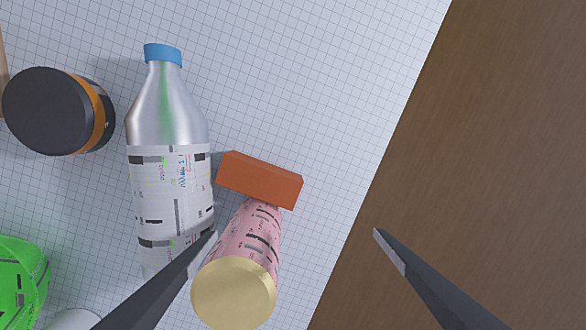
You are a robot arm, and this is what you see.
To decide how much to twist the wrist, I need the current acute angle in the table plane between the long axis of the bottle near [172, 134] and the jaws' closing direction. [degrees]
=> 89
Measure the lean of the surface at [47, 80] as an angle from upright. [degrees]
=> 90
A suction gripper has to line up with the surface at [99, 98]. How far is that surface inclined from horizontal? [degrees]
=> 90
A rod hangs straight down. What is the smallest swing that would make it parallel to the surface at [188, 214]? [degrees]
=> 48
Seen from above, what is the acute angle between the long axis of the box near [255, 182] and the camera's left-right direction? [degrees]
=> 21
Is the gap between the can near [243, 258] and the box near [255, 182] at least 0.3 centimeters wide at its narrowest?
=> yes
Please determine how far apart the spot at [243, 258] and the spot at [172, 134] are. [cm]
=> 12.0
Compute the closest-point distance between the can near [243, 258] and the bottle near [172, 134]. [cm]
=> 1.9
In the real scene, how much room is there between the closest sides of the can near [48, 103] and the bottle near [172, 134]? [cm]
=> 4.0
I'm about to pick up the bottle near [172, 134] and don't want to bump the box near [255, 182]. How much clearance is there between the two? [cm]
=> 0.5
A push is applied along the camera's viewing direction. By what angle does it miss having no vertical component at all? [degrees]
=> 81
